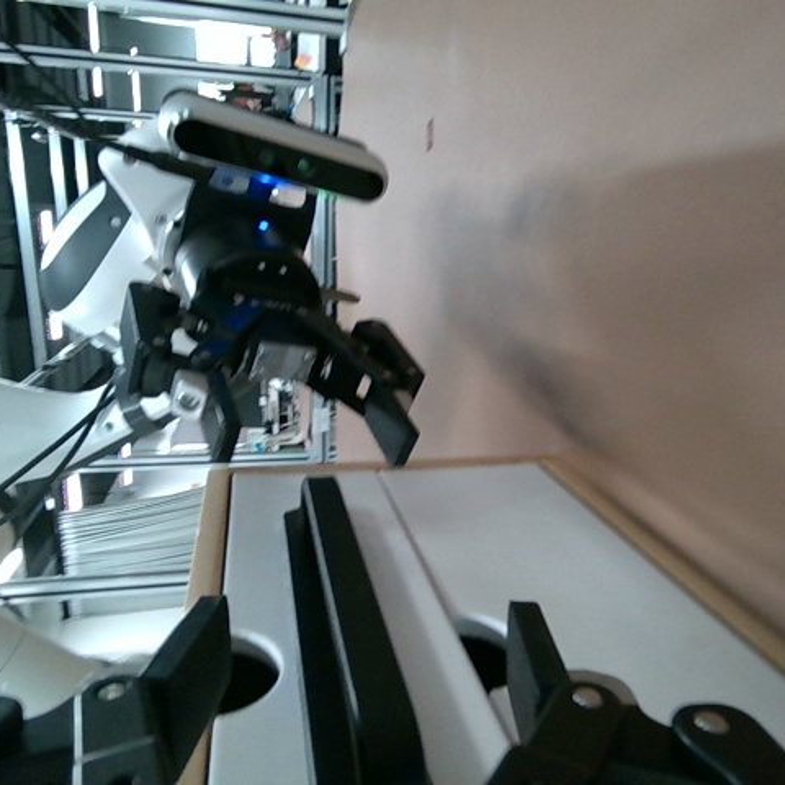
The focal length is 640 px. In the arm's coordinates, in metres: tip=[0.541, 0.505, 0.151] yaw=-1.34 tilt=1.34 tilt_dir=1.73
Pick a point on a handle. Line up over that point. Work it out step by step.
Handle: at (352, 632)
Going straight down, the gripper lands at: (371, 625)
Offset right in the image ≈ -0.003 m
Offset up in the image ≈ -0.002 m
Image right, in the arm's axes = (cos(yaw), sin(yaw)) = (cos(-1.34), sin(-1.34)) = (0.229, -0.973)
Image up, in the arm's axes = (-sin(yaw), cos(yaw)) = (0.973, 0.229)
Move = offset right * image right + offset up * image up = -0.003 * (0.229, -0.973) + (-0.002) * (0.973, 0.229) = (-0.003, 0.002) m
Goal = tip + move = (0.541, 0.505) + (-0.003, 0.002) = (0.538, 0.507) m
Length of the move = sqrt((-0.003)^2 + 0.002^2) = 0.004 m
Lined up already (within 0.02 m)? 0.004 < 0.02, so yes
